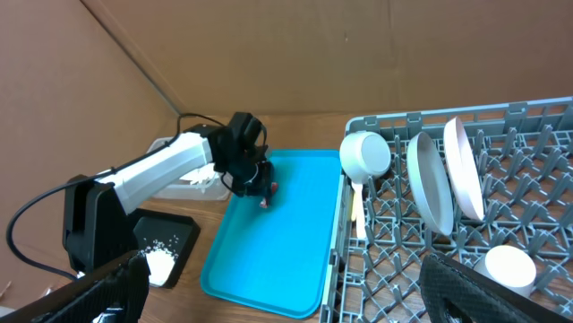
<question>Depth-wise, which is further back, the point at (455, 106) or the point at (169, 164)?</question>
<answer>The point at (455, 106)</answer>
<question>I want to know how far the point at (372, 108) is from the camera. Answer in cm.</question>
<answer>~82cm</answer>
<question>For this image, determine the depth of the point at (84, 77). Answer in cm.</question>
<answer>~92cm</answer>
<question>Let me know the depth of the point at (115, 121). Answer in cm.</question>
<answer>~102cm</answer>
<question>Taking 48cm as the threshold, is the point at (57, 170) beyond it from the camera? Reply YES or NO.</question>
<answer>YES</answer>
